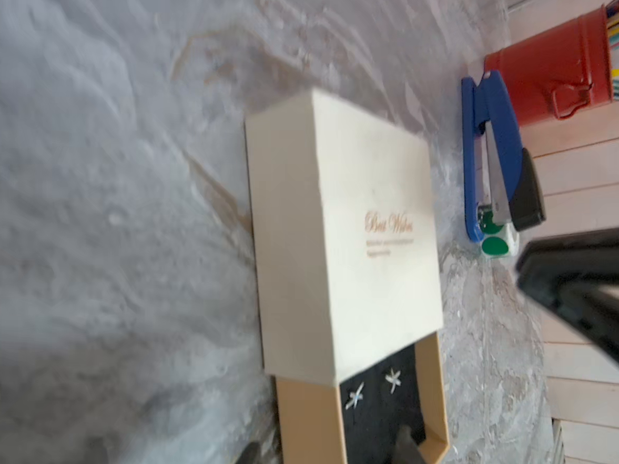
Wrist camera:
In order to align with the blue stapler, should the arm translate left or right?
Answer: Right.
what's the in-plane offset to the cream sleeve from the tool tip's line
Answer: Right: 0.2 inches and up: 1.4 inches.
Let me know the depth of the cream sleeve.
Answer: Around 4.9 inches.
